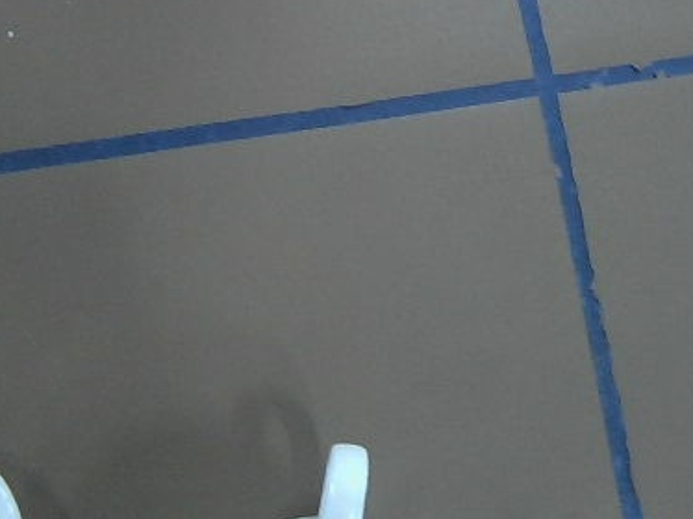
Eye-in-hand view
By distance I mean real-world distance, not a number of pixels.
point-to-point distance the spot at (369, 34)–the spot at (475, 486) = 22.0 cm
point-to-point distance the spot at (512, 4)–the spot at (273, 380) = 21.8 cm
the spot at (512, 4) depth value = 42.3 cm
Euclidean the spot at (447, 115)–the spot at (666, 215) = 11.8 cm
